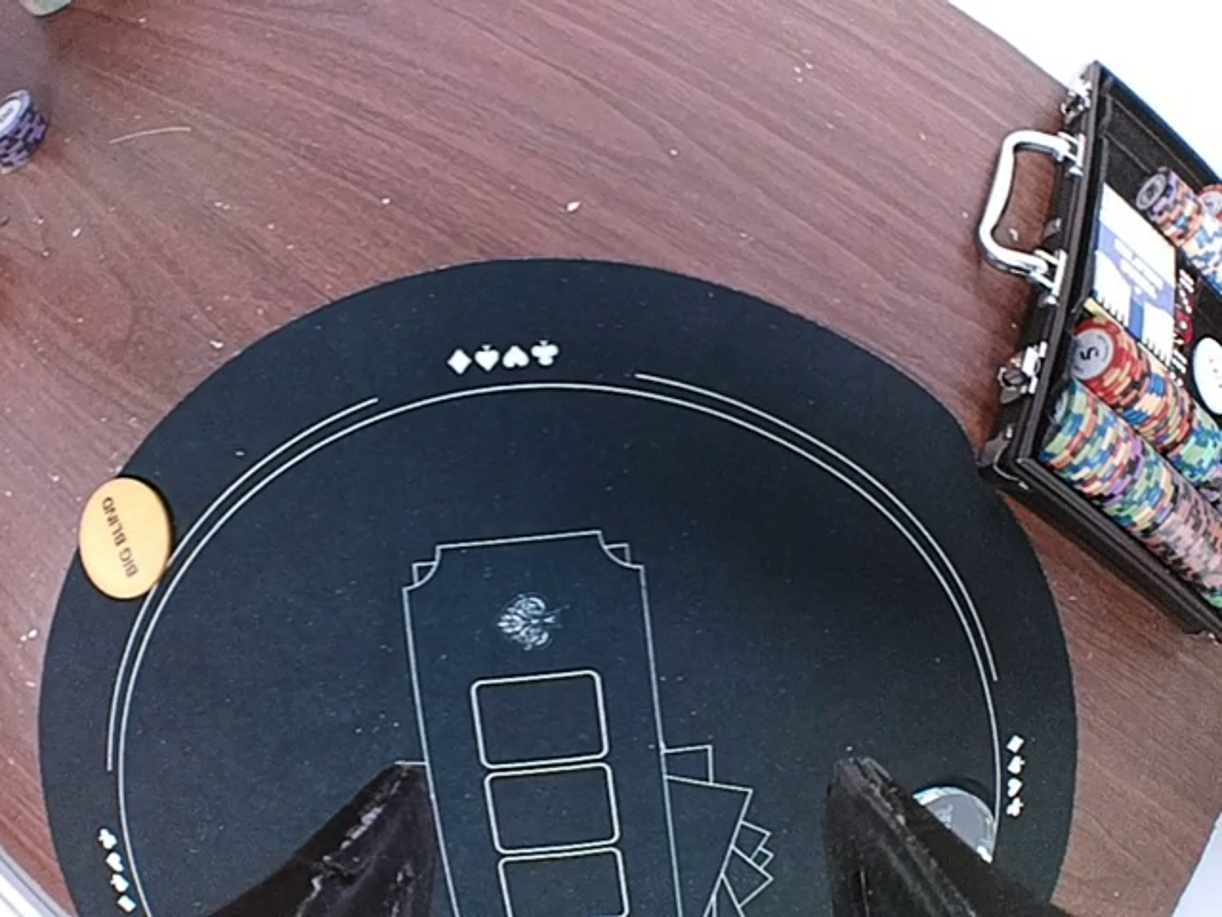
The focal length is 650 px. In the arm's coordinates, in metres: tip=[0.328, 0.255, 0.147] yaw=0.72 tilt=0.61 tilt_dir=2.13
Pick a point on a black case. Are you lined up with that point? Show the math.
Black case: pixel (1114, 142)
Where the gripper would land, going straight down: (586, 677)
Error right in the picture ≈ 0.316 m
Error up in the picture ≈ 0.271 m
Picture right, in the arm's axes = (cos(yaw), sin(yaw)) = (cos(0.72), sin(0.72)) = (0.752, 0.659)
Picture up, in the arm's axes = (-sin(yaw), cos(yaw)) = (-0.659, 0.752)
Move = error right × picture right + error up × picture up = 0.316 × (0.752, 0.659) + 0.271 × (-0.659, 0.752) = (0.059, 0.412) m
New position = tip + move = (0.328, 0.255) + (0.059, 0.412) = (0.387, 0.667) m
Distance to move = √(0.059² + 0.412²) = 0.416 m
Lined up (within 0.02 m)? 0.416 ≥ 0.02, so no
